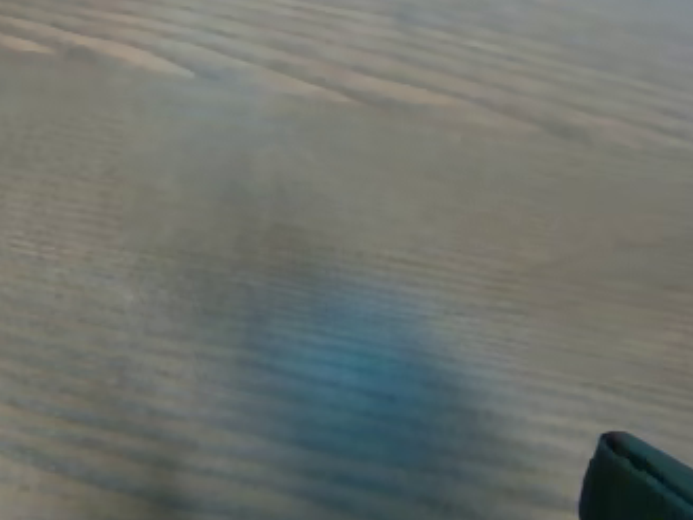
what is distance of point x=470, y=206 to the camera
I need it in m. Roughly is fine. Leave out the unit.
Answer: 0.28
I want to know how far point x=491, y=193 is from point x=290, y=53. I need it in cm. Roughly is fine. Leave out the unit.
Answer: 11
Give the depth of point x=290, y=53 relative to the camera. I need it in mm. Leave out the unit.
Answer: 315
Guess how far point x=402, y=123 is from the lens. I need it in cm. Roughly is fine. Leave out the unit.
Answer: 30
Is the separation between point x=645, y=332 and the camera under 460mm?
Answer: yes
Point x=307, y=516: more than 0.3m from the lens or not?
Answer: no
